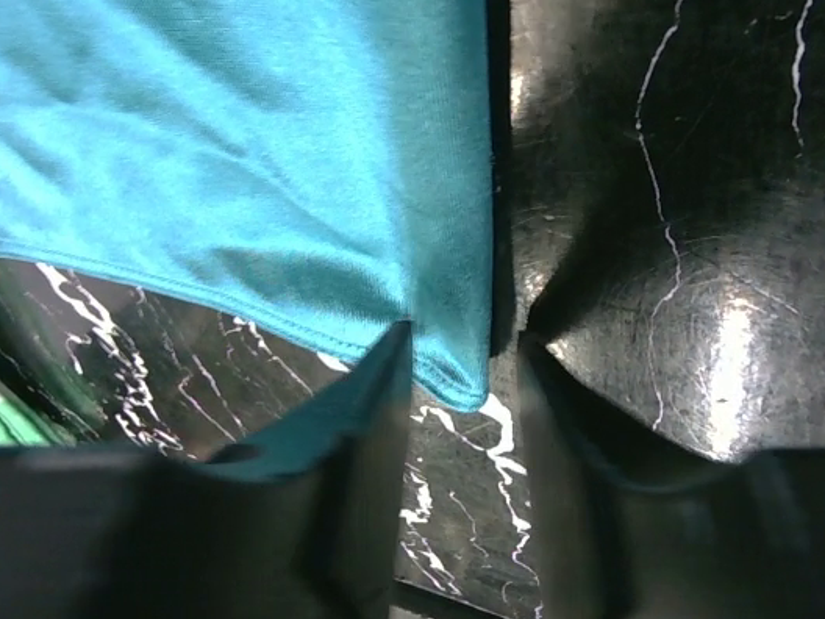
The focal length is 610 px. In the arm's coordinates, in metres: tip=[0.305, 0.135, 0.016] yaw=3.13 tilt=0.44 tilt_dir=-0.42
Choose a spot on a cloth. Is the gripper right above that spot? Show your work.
Cloth: at (227, 108)
Where the gripper would land: (461, 340)
Gap right in the picture: about -0.058 m
Gap up in the picture: about 0.049 m
Picture right, in the arm's axes = (cos(yaw), sin(yaw)) = (cos(3.13), sin(3.13)) = (-1.000, 0.012)
Picture up, in the arm's axes = (-sin(yaw), cos(yaw)) = (-0.012, -1.000)
Move = gap right * picture right + gap up * picture up = -0.058 * (-1.000, 0.012) + 0.049 * (-0.012, -1.000) = (0.057, -0.050) m
Target = tip + move = (0.305, 0.135) + (0.057, -0.050) = (0.362, 0.085) m
Length of the move = sqrt(0.057^2 + (-0.050)^2) = 0.076 m
Lined up (within 0.02 m)? 0.076 >= 0.02, so no
